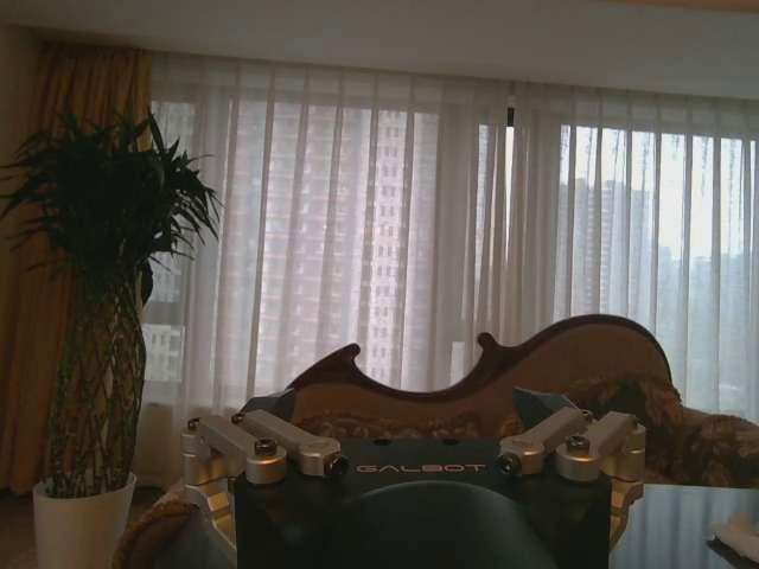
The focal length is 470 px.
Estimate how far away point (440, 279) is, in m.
2.577
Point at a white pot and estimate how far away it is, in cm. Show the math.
Pixel: (82, 523)
Edge pixels: (34, 520), (126, 520)
Apparent size = 126 - 34 = 92 px
Actual size ≈ 30.9 cm
Distance = focal length * actual size / apparent size = 470 * 30.9 / 92 = 157.9 cm
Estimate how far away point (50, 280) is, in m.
2.309
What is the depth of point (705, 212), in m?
2.689
